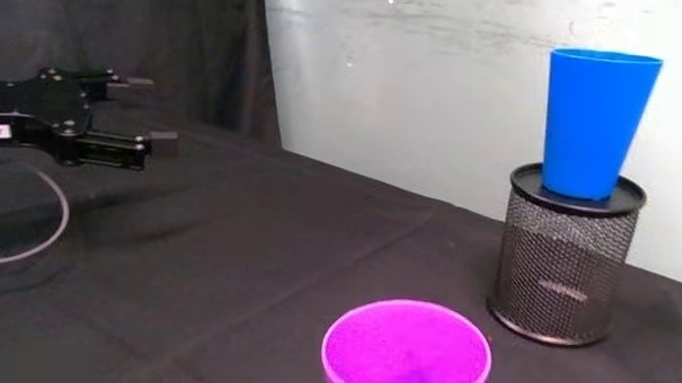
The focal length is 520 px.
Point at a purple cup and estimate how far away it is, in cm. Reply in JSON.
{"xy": [407, 362], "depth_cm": 21.9}
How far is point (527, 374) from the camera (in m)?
0.313
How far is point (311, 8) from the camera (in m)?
0.947
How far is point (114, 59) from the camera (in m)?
0.779
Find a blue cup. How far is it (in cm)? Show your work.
Pixel: (600, 89)
Opposite edges: (548, 120), (635, 129)
Size in the image = sqrt((635 - 548)^2 + (129 - 120)^2) = 87 px
Physical size ≈ 4.9 cm
Depth = focal length * physical size / size in the image = 520 * 4.9 / 87 = 29.3 cm
